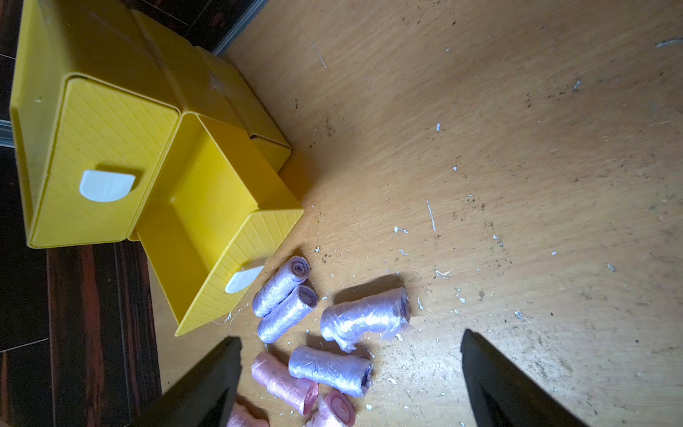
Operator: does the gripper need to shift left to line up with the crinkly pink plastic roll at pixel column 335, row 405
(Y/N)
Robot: Y
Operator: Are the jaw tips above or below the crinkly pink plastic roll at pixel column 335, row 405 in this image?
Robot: above
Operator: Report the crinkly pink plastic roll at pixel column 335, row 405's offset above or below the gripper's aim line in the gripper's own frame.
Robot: down: 23.9 cm
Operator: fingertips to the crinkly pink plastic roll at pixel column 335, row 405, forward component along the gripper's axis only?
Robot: 9.9 cm
